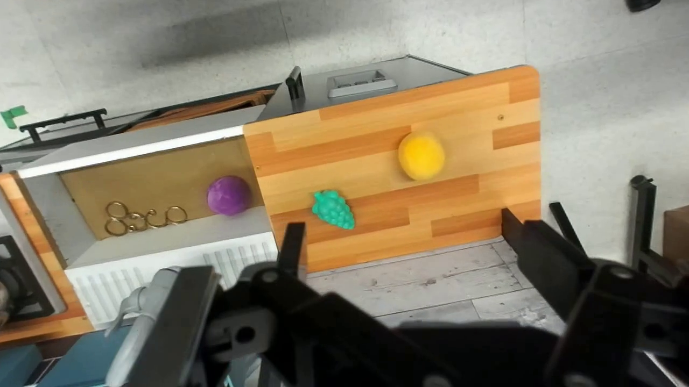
Am I right that the worktop at (x=334, y=162) is closer to the camera than the surface at (x=28, y=149), or not?
a) Yes
b) No
a
Give the depth of the smooth yellow ball at (x=422, y=156) relative to the camera.
a) 508 millimetres
b) 208 millimetres
c) 792 millimetres
d) 325 millimetres
a
How far off is the surface at (x=617, y=73) from whoever took this picture?
a) 1785 millimetres
b) 1071 millimetres
b
What's the difference between how far the surface at (x=255, y=29) is and how far the surface at (x=633, y=324) is from the camera?
a) 911 millimetres
b) 1719 millimetres
a
How far from the camera would you say the surface at (x=354, y=338) is?
a) 84 millimetres
b) 46 millimetres
a
What is the distance between the camera and the surface at (x=385, y=230)?
a) 978 millimetres
b) 601 millimetres
c) 1590 millimetres
b
Given 1000 millimetres, is the surface at (x=106, y=169) nearer the camera than that?
a) No
b) Yes
b
How far would I have to move to get from the smooth yellow ball at (x=422, y=156) to the worktop at (x=334, y=162) in a straight line?
a) 68 millimetres
b) 217 millimetres
c) 389 millimetres
d) 121 millimetres
d
